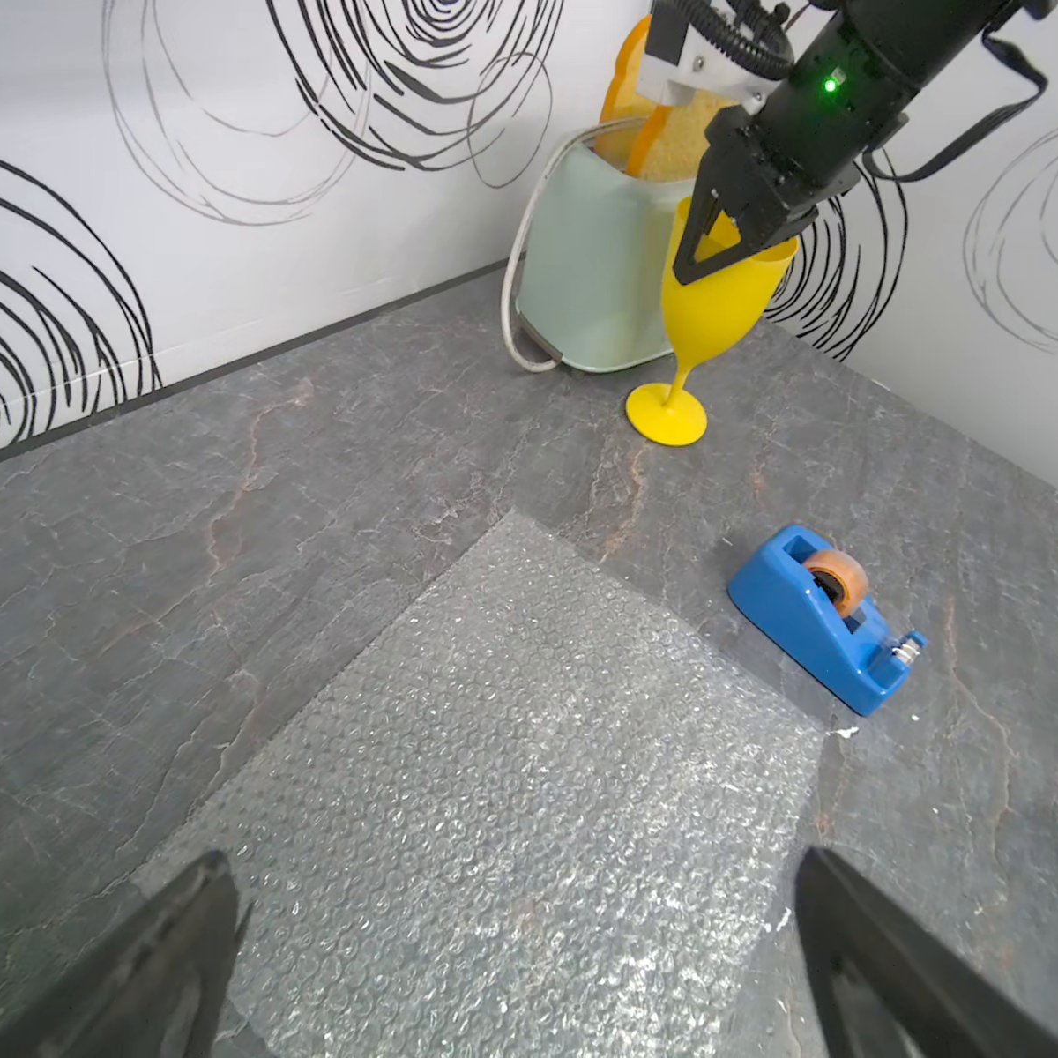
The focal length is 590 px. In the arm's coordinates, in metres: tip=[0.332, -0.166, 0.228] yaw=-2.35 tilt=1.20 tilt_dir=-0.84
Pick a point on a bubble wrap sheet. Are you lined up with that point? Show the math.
Bubble wrap sheet: at (504, 835)
Going straight down, the gripper lands at: (435, 1008)
Offset right in the image ≈ 0.031 m
Offset up in the image ≈ 0.068 m
Image right, in the arm's axes = (cos(yaw), sin(yaw)) = (cos(-2.35), sin(-2.35)) = (-0.703, -0.711)
Image up, in the arm's axes = (-sin(yaw), cos(yaw)) = (0.711, -0.703)
Move = offset right × image right + offset up × image up = 0.031 × (-0.703, -0.711) + 0.068 × (0.711, -0.703) = (0.027, -0.070) m
Goal = tip + move = (0.332, -0.166) + (0.027, -0.070) = (0.359, -0.236) m
Length of the move = √(0.027² + (-0.070)²) = 0.075 m
Lined up (within 0.02 m)? 0.075 ≥ 0.02, so no
